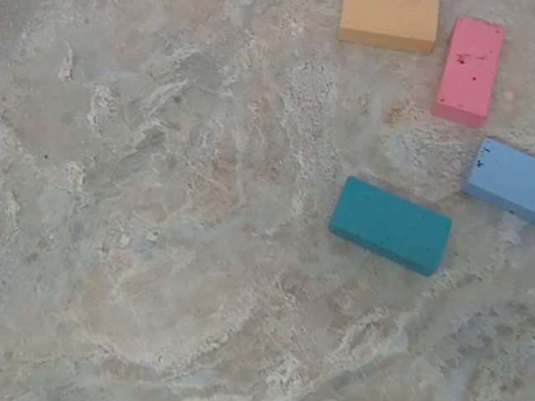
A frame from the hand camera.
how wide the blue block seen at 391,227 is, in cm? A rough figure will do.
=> 3 cm.
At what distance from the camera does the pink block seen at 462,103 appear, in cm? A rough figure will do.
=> 32 cm.
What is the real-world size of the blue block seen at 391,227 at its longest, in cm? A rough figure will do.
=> 6 cm.
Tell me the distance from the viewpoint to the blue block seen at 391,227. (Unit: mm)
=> 301 mm.
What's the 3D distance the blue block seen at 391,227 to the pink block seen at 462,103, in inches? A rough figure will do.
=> 3 in.
